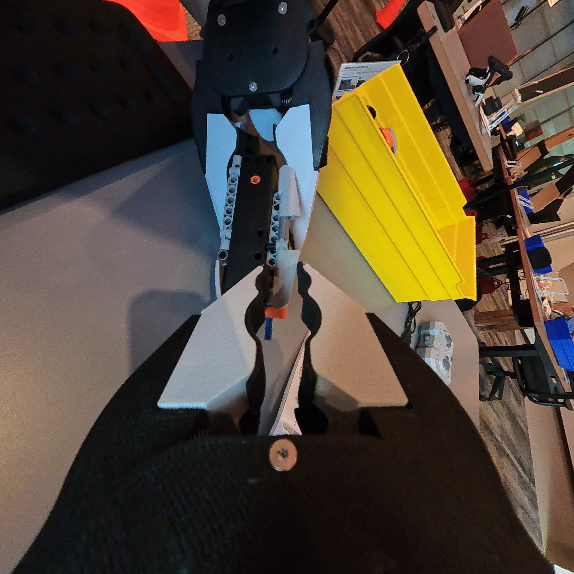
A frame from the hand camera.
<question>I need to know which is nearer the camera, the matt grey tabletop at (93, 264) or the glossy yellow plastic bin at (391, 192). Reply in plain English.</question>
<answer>Closer: the matt grey tabletop</answer>
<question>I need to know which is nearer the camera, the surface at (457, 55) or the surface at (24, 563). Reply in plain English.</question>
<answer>Closer: the surface at (24, 563)</answer>
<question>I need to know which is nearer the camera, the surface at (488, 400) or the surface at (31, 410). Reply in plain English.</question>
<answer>Closer: the surface at (31, 410)</answer>
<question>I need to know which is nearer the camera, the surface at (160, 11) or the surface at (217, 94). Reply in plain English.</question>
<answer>Closer: the surface at (217, 94)</answer>
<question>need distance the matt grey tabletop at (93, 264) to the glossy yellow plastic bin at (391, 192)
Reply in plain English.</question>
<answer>About 27.8 cm apart.</answer>
